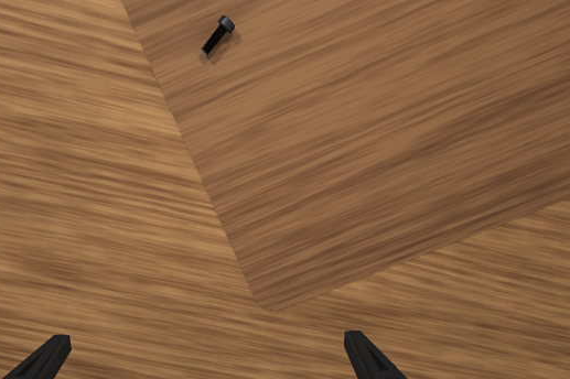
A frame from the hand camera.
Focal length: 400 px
Q: I'd like to know the vertical offset, gripper frame, from my fingers' line to the bolt at x=218, y=34. Reply in plain English.
A: You need 12.1 cm up.
Q: Can you tell me how I should move the hand, sideways, vertically and forward or back, to get to the surface at x=365, y=83? Reply in plain English.
A: 11.2 cm right, 8.7 cm up and 20.5 cm forward, relative to the hand.
Q: Give me the depth of the bolt at x=218, y=34. Reply in plain English.
A: The bolt at x=218, y=34 sits about 29.4 cm away.
Q: How much space is there between your fingertips and the surface at x=412, y=291? Reply in plain English.
A: It measures 28.0 cm.
Q: Identify whether the surface at x=412, y=220 is left or right of the gripper in the image. Reply in plain English.
A: Right, as far as I can tell.
Q: Quick check: fingertips to the surface at x=412, y=220, along the approach axis, how far? Reply in plain English.
A: About 20.3 cm along the axis.
